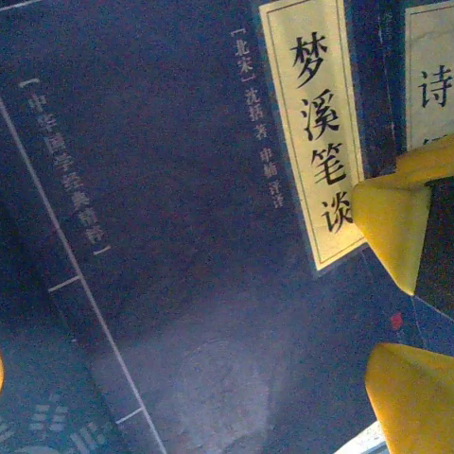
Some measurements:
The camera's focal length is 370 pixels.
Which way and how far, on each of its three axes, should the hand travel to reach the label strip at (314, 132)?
1.7 inches right, 1.8 inches up, 2.2 inches forward

